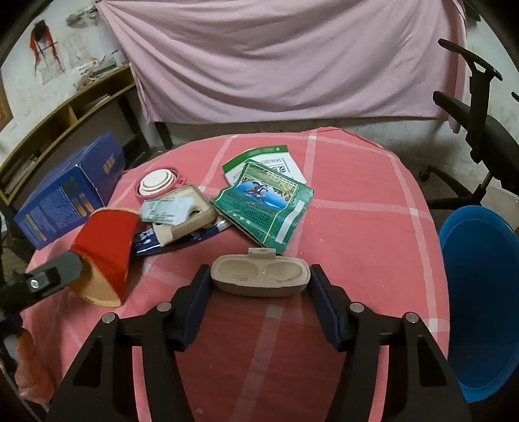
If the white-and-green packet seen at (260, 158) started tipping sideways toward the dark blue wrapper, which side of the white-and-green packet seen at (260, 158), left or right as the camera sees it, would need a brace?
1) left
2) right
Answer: 1
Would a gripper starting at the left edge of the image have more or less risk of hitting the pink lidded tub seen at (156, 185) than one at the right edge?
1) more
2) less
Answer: 1
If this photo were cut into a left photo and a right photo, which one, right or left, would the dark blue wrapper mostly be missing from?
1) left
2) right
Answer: 2
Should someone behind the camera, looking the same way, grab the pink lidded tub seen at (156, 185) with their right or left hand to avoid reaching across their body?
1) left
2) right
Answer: 1
